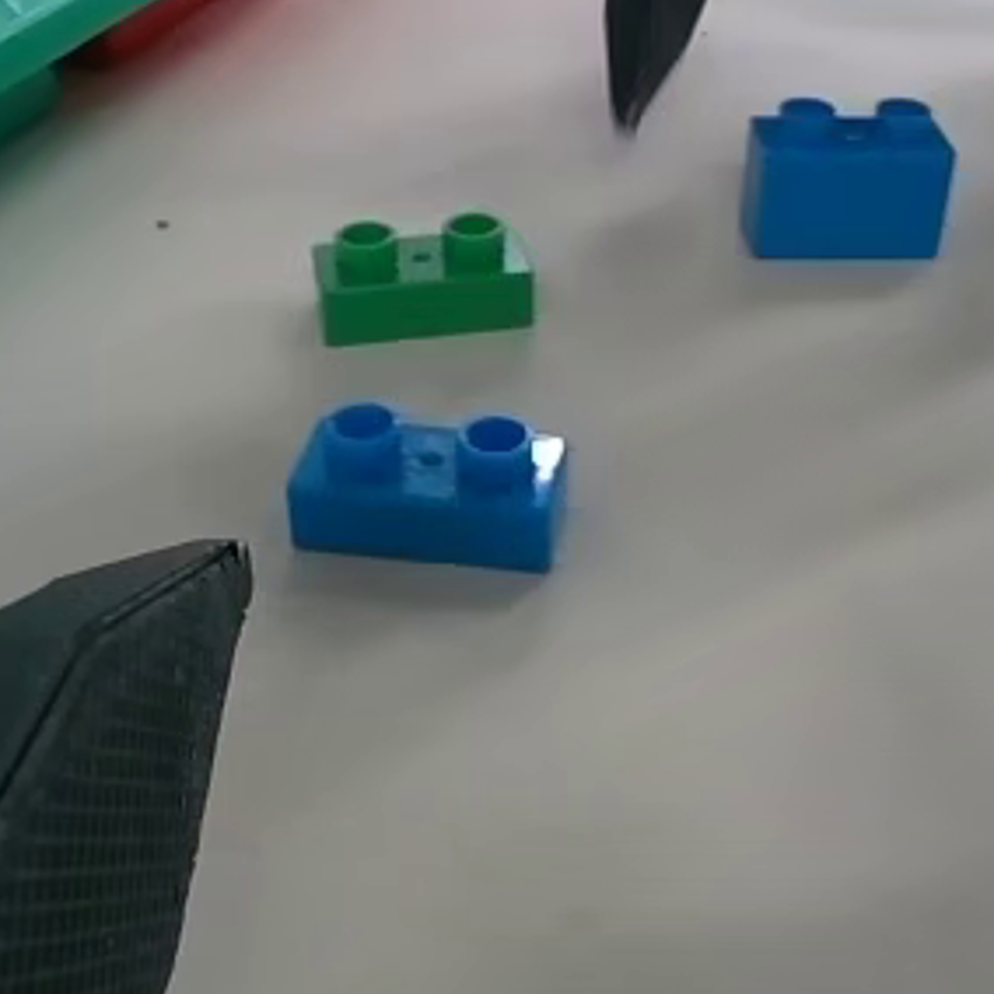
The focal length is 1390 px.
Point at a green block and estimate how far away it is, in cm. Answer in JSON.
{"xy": [449, 281], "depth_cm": 21.1}
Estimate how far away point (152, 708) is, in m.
0.081
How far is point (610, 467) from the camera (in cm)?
18.9
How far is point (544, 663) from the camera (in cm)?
15.7
